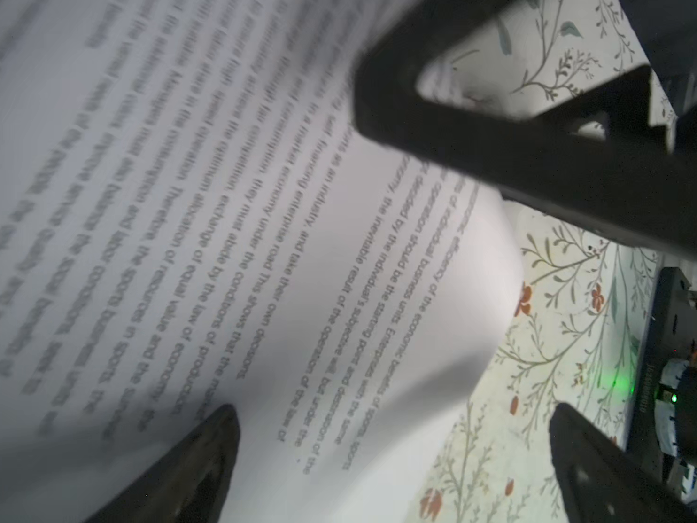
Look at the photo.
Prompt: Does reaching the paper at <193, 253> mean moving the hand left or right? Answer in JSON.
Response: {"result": "left"}

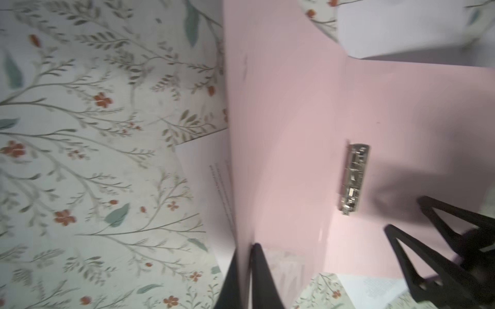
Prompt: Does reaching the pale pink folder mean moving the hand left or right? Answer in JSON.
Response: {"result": "right"}

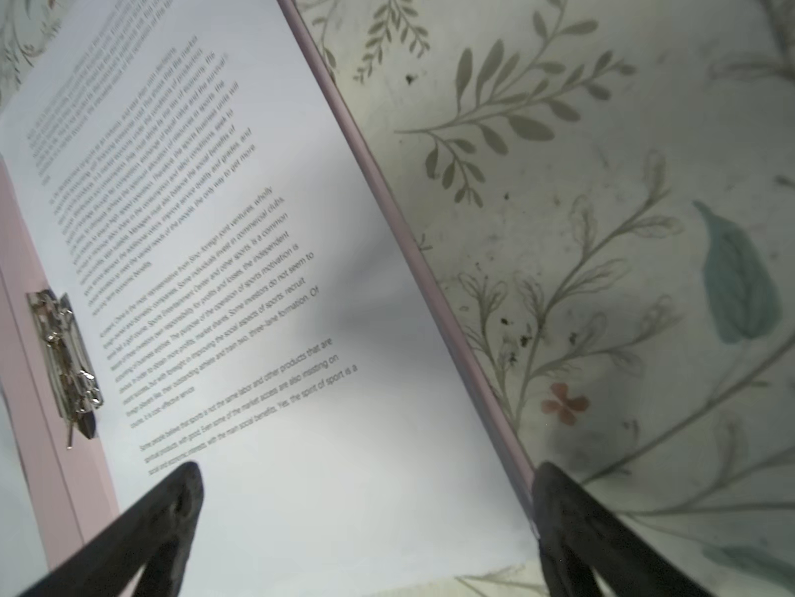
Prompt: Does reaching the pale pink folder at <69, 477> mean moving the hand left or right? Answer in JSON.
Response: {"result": "left"}

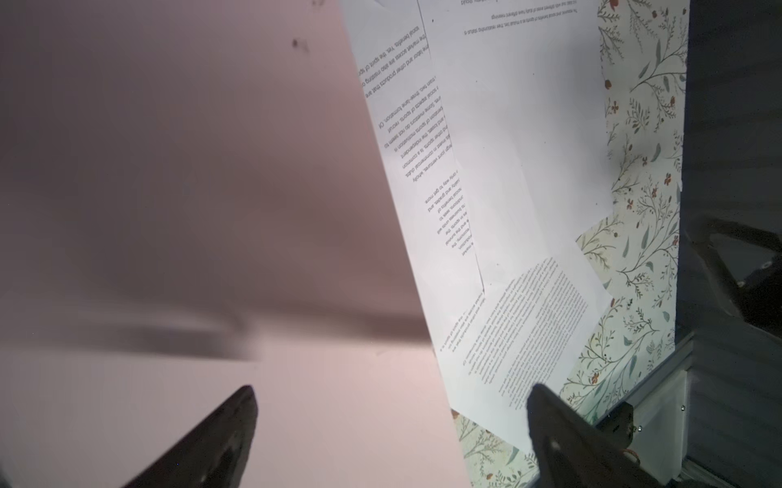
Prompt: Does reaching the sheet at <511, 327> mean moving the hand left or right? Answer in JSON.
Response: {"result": "right"}

